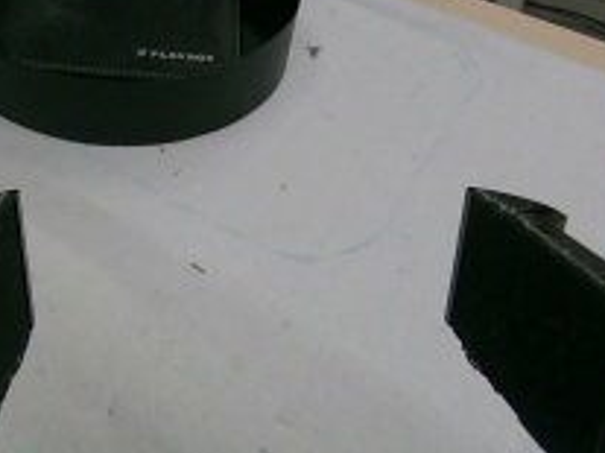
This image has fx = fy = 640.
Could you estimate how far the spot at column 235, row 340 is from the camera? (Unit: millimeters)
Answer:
190 mm
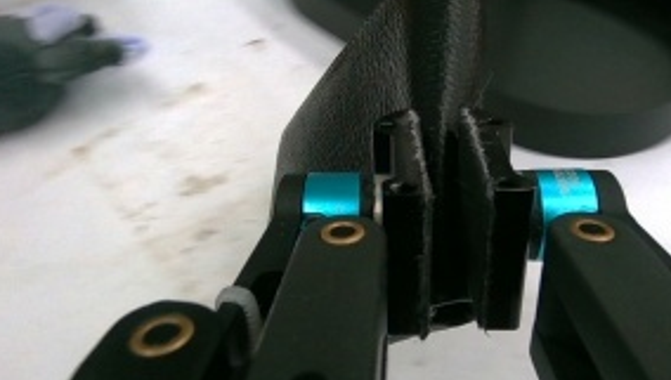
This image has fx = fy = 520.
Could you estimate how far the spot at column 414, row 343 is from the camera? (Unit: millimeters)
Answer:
189 mm
